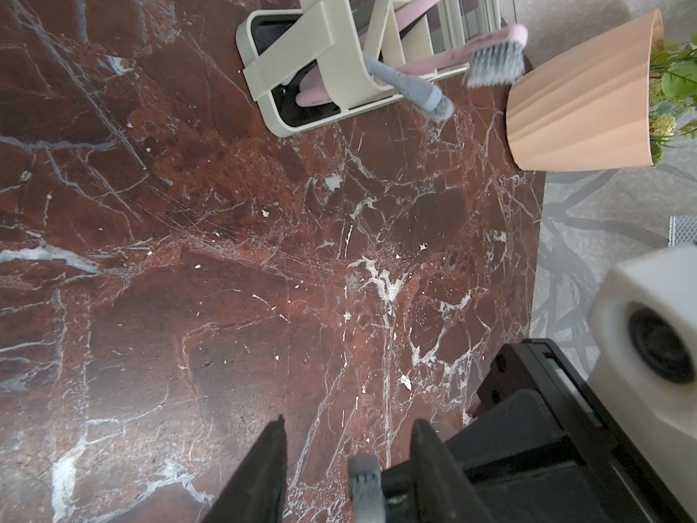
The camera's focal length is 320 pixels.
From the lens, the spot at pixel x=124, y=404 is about 7.9 inches away.
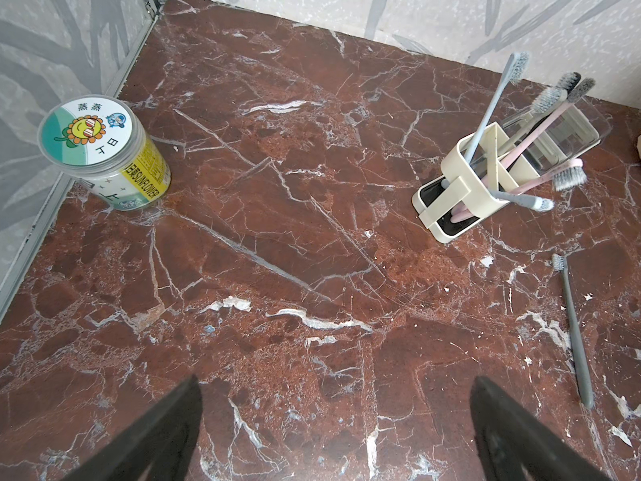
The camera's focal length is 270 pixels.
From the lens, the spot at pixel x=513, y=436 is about 2.7 inches away.
